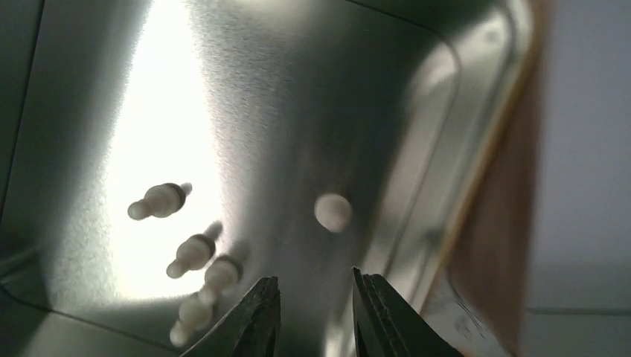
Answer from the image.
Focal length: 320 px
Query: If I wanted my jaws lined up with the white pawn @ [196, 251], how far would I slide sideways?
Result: Left by 6.1 centimeters.
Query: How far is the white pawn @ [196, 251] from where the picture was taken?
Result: 15.3 centimeters.
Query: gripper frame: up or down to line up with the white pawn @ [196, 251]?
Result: Down.
